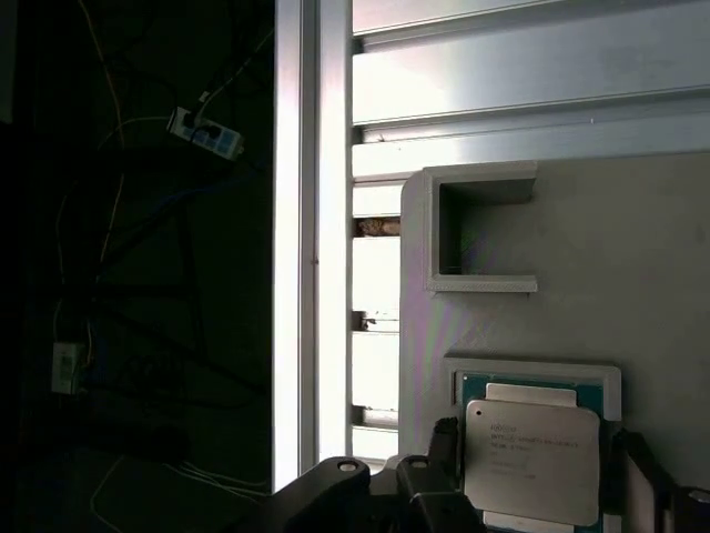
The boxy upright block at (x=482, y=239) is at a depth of 15.2cm.
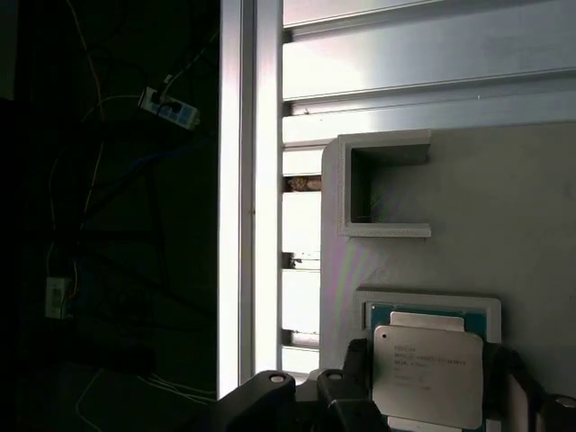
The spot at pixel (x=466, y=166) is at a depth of 13.9cm.
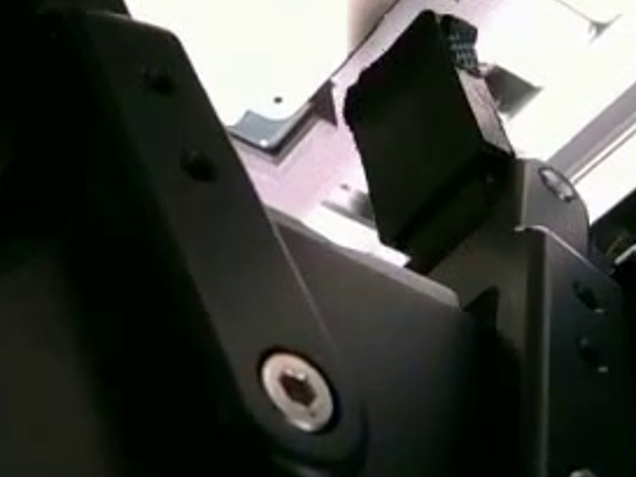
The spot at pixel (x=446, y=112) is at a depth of 14.0cm.
